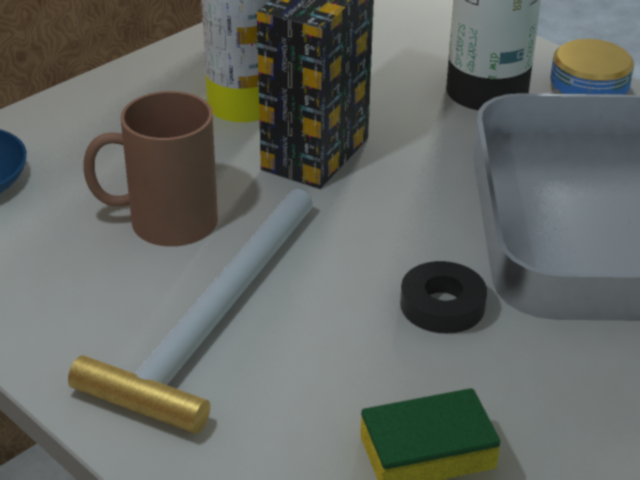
1. I need to know if the mug at x=164, y=167 is closer than 210 centimetres to the camera.
A: Yes
B: No
A
2. Does the box at x=313, y=85 fall at a range of less than 140 centimetres from the camera?
A: No
B: Yes
B
3. What is the direct line distance between the mug at x=164, y=167 and the box at x=313, y=85?
A: 16 centimetres
B: 11 centimetres
A
4. Checking: how far is the surface at x=514, y=42 from my camera right now?
A: 79 centimetres
B: 197 centimetres
C: 124 centimetres
C
5. Tell me the distance from the camera to the surface at x=300, y=219.
A: 57 centimetres
B: 112 centimetres
B
